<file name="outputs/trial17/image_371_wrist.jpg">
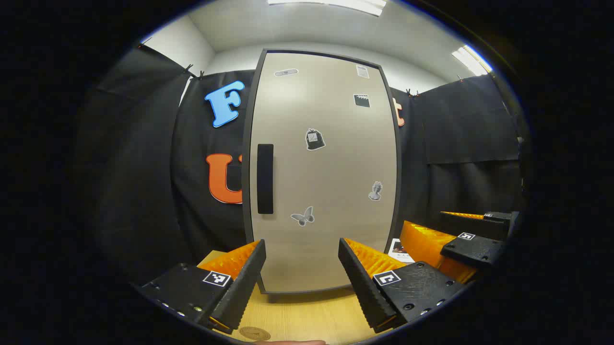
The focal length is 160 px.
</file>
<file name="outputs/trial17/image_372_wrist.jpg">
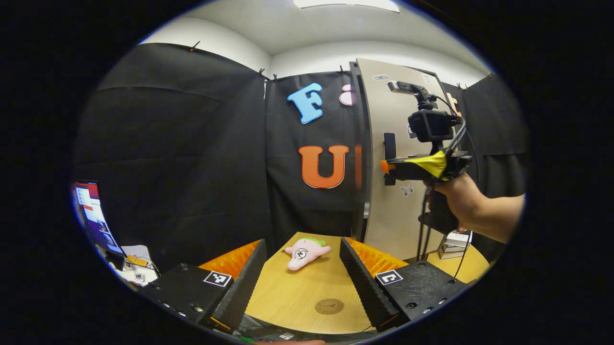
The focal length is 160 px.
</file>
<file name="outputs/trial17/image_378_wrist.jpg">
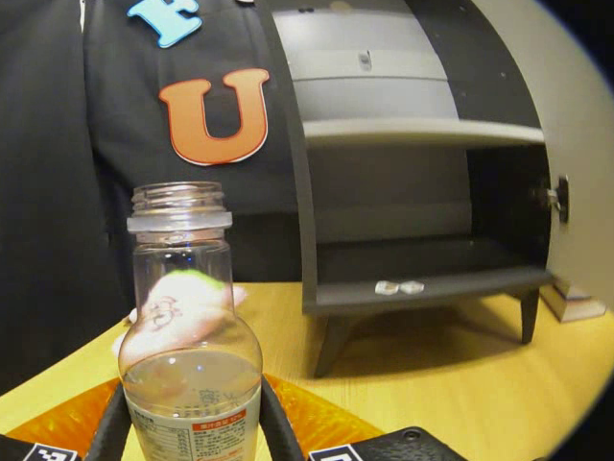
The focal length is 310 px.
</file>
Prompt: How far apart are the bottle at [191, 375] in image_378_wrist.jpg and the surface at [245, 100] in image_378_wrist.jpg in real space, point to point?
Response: 28.2 inches.

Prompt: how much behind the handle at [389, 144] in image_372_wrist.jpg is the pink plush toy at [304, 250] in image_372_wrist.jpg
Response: 7.4 inches.

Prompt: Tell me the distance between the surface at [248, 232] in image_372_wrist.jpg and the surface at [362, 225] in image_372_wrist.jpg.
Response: 28.2 inches.

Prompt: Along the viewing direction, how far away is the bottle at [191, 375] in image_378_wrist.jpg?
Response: 3.4 inches.

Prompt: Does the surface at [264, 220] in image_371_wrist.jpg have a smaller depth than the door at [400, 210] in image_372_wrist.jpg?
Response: Yes.

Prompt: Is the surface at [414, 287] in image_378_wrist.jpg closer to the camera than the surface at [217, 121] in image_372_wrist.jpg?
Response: Yes.

